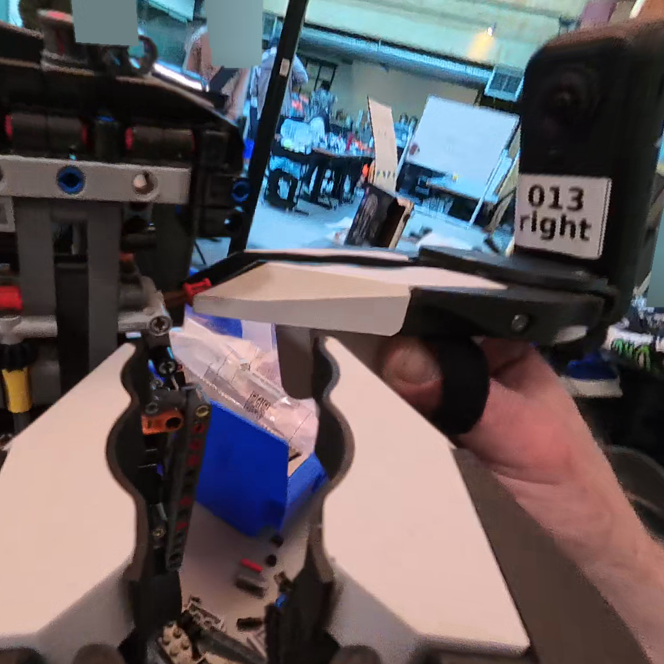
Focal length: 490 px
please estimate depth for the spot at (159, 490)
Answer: That's 16.3 centimeters.
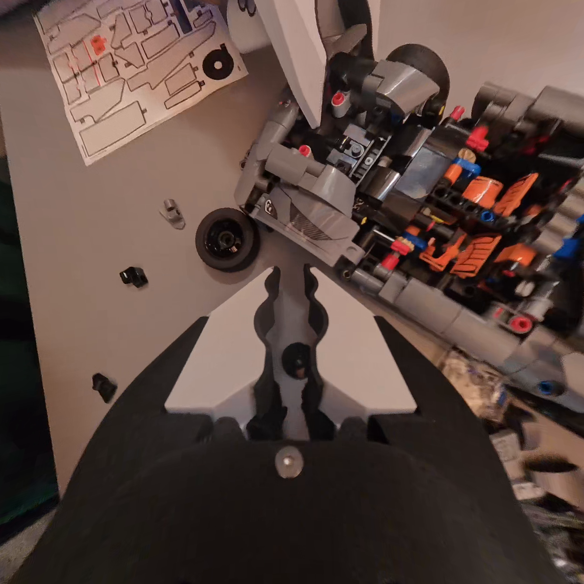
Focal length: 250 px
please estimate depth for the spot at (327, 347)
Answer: That's 8.1 centimeters.
